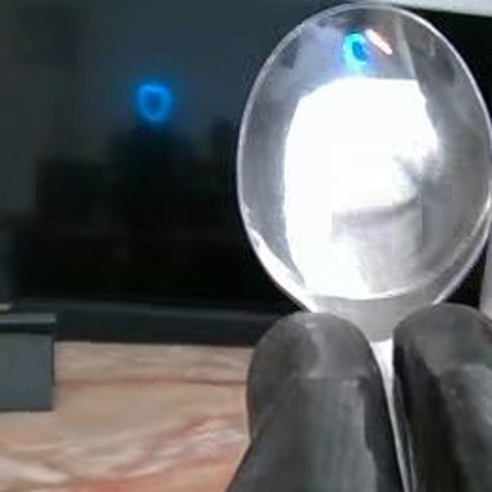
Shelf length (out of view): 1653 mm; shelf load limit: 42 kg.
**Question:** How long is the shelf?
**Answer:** The shelf is 1653 mm long.

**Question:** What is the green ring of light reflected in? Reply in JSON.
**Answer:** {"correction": "The ring of light is blue, not green.", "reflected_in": "a dark, glossy panel and the shiny oval piece of metal"}

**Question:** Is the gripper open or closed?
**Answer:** Closed on a handle

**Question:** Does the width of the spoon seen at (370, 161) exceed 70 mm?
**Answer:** no

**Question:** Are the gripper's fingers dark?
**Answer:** Yes, the gripper's fingers are dark grey or black.

